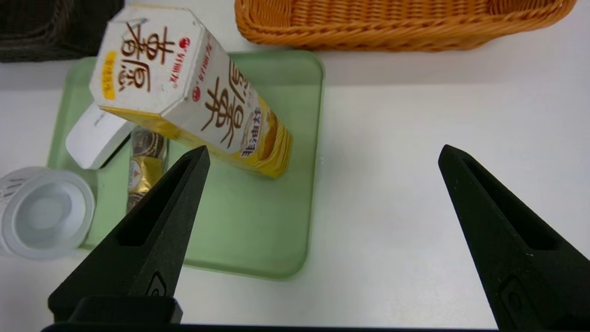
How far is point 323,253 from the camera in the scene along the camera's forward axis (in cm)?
32.6

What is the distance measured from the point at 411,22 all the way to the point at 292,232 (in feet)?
0.782

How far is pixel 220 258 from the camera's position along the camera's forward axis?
0.348 meters

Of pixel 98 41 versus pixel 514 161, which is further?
pixel 98 41

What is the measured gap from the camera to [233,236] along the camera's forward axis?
0.350 metres

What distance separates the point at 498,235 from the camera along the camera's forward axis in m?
0.079

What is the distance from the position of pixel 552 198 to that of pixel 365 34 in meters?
0.241

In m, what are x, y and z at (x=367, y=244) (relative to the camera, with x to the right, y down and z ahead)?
(0.074, 0.081, 0.318)

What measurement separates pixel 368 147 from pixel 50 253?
1.309 feet

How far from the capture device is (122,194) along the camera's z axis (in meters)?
0.392

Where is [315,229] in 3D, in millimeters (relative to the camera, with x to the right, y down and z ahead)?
(19, 68, 332)

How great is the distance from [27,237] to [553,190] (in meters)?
0.561

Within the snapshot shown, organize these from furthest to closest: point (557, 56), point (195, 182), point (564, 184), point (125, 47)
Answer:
point (557, 56)
point (564, 184)
point (125, 47)
point (195, 182)

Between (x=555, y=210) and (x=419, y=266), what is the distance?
0.458ft

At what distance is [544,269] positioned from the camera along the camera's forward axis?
6.6 centimetres

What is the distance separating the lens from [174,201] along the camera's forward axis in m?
0.087

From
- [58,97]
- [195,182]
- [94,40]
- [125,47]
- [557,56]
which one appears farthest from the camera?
[58,97]

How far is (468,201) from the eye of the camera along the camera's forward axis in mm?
96

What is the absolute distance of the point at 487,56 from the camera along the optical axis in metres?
0.328

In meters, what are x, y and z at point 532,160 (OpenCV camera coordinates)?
(0.237, -0.007, 0.299)

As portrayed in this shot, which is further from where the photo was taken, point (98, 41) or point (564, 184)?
point (98, 41)

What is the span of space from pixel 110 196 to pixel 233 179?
0.177 m
